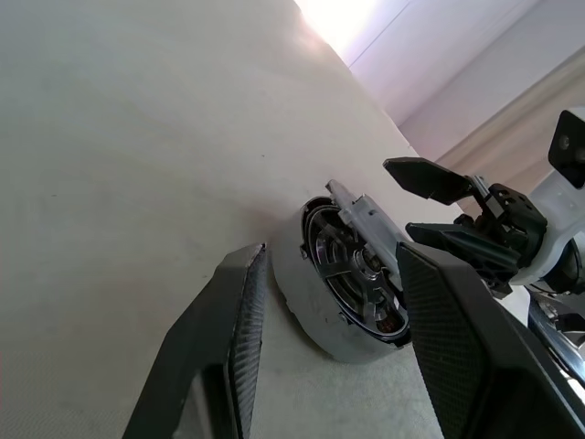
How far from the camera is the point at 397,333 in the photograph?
0.561ft

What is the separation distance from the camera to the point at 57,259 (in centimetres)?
12.5

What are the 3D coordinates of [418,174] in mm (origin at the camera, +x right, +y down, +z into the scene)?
(97, -36, 271)

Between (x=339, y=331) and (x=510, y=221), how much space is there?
0.151m

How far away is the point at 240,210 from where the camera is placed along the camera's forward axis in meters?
0.208

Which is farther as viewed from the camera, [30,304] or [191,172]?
[191,172]

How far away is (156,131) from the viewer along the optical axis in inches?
7.85

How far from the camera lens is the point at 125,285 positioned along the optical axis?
137 mm

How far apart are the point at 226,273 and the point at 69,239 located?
86 millimetres

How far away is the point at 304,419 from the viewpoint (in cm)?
16.1

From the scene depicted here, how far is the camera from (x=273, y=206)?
0.231m

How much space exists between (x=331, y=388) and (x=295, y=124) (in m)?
0.226

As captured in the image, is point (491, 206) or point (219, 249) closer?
point (219, 249)

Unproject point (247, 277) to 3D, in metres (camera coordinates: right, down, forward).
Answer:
(-0.009, 0.012, 0.079)

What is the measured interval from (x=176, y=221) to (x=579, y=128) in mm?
239

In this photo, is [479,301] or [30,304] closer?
[479,301]

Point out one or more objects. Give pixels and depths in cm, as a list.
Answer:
- spoked rotor [352, 275]: 18.0 cm

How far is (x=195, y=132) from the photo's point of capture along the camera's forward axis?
8.78 inches
